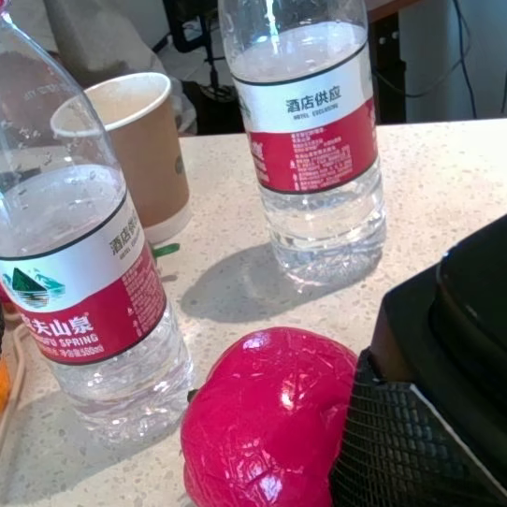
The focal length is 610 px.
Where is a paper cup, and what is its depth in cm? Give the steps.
Pixel: (129, 99)
Opposite edges: (123, 76), (185, 223)
Size in the image = sqrt((185 - 123)^2 + (223 - 76)^2) = 160 px
Real size ≈ 10.8 cm
Depth = focal length * real size / size in the image = 610 * 10.8 / 160 = 41.2 cm
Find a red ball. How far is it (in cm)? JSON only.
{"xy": [263, 422], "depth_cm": 20.3}
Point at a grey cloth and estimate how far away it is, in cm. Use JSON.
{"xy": [76, 27], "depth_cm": 74.8}
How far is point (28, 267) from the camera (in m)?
0.225
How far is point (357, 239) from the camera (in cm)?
32.9
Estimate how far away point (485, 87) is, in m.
1.471
